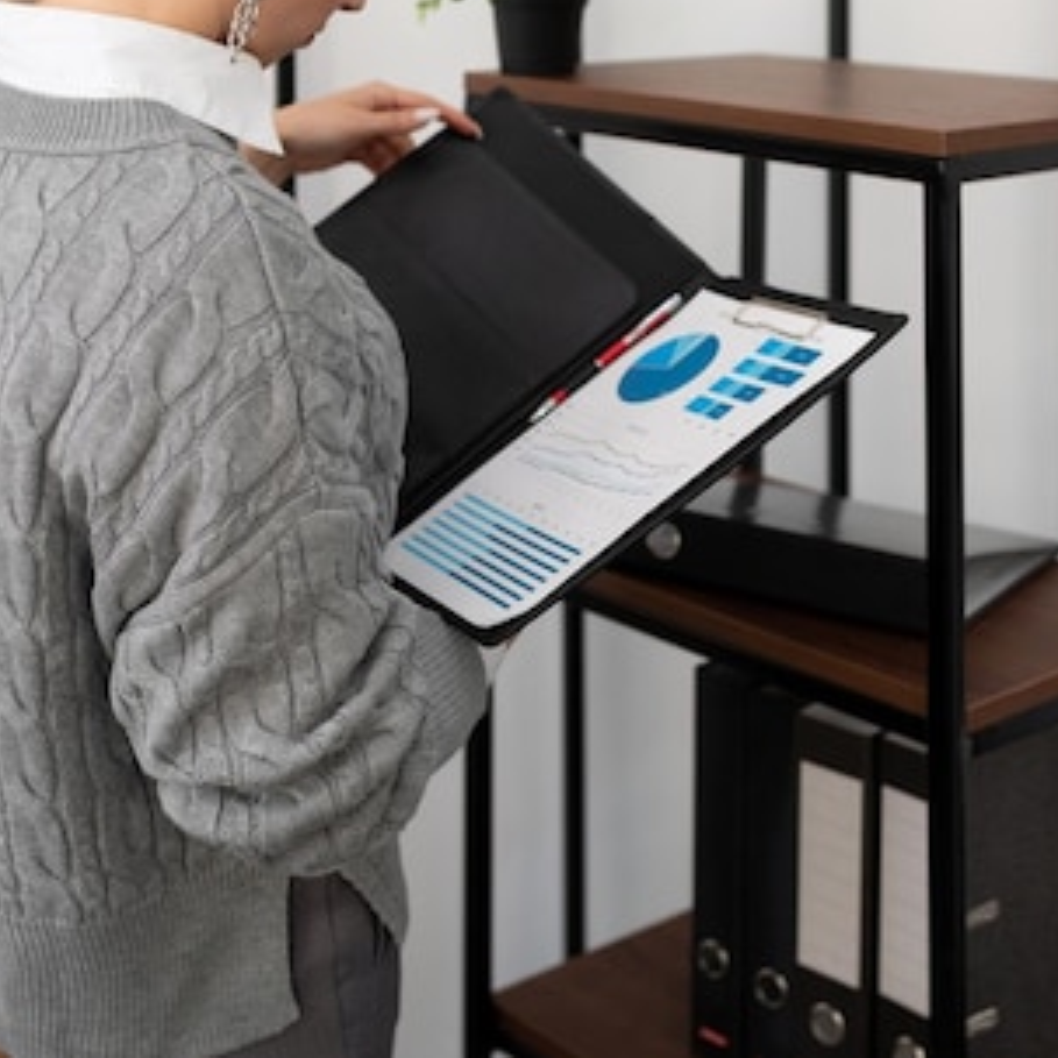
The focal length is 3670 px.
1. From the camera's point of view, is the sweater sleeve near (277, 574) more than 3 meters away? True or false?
False
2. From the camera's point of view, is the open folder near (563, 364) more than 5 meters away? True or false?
False
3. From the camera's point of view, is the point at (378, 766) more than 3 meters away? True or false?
False
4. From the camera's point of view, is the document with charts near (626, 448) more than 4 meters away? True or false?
False
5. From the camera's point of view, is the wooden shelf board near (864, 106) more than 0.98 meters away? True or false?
True
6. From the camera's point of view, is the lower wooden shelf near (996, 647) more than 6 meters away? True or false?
False
